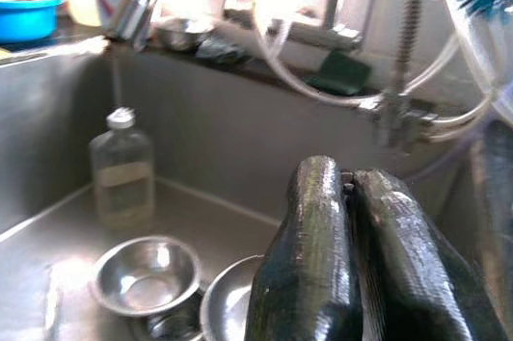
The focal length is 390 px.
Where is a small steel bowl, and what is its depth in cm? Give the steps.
Position in the image: (146, 275)
Edges: (94, 276), (199, 276)
Apparent size = 199 - 94 = 105 px
True size ≈ 11.9 cm
Distance from the camera = focal length × true size / apparent size = 390 × 11.9 / 105 = 44.2 cm
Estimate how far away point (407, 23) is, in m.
0.32
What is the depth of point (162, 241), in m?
0.50
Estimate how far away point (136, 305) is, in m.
0.45
